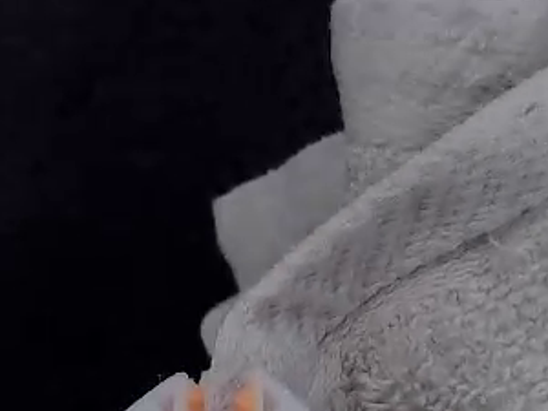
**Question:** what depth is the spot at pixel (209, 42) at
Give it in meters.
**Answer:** The spot at pixel (209, 42) sits about 0.235 meters away.

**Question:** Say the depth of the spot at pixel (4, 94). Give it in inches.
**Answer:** About 9.7 inches.

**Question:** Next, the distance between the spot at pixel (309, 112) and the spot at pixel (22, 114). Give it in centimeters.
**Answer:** About 7.3 centimeters.

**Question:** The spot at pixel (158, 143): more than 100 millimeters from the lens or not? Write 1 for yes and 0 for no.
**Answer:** 1

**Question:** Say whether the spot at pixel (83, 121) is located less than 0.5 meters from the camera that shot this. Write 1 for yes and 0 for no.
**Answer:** 1

